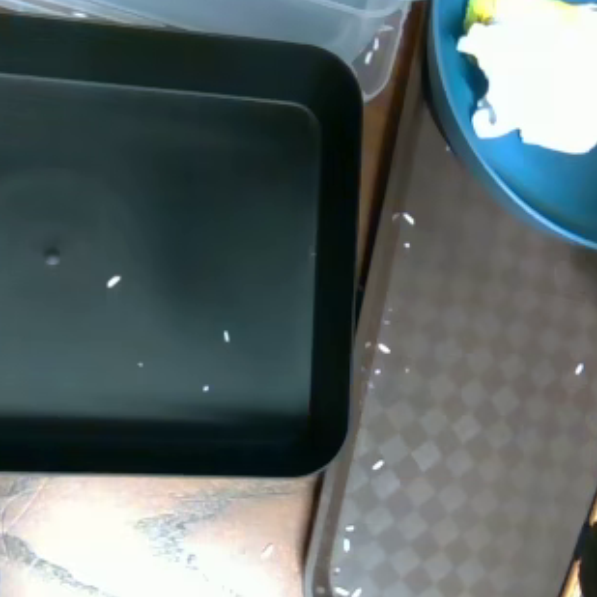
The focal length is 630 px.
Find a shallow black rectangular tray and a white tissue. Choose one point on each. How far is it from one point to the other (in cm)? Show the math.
Shallow black rectangular tray: pixel (8, 213), depth ≈ 29.0 cm
White tissue: pixel (578, 91), depth ≈ 29.4 cm
Difference in the image plane ≈ 27.3 cm
Depth difference = 29.4 − 29.0 = 0.4 cm
Distance = √(difference in the image plane² + depth difference²) = √(27.3² + 0.4²) = 27.3 cm
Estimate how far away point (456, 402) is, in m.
0.316
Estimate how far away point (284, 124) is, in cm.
30.9
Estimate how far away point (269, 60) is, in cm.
27.5
